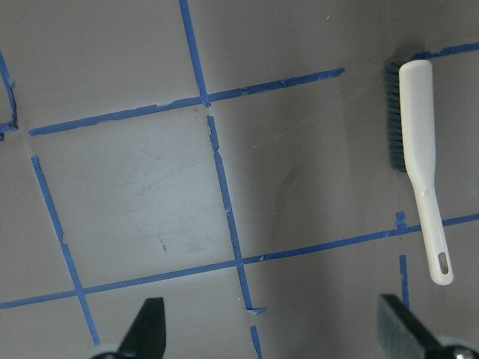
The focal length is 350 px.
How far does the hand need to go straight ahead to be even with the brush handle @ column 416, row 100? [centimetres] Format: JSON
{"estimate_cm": 26.5}
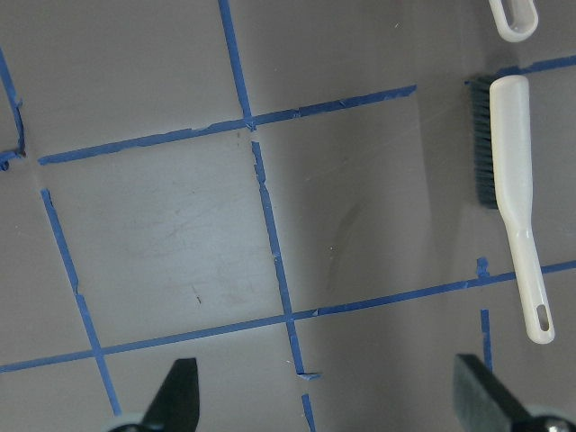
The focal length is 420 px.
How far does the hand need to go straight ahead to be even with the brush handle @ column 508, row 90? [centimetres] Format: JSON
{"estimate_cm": 26.6}
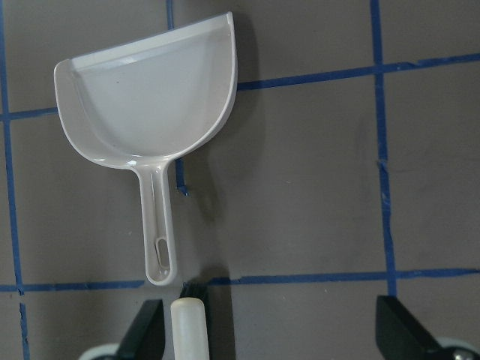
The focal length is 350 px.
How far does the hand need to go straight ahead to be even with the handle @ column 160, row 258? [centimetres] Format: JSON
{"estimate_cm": 24.5}
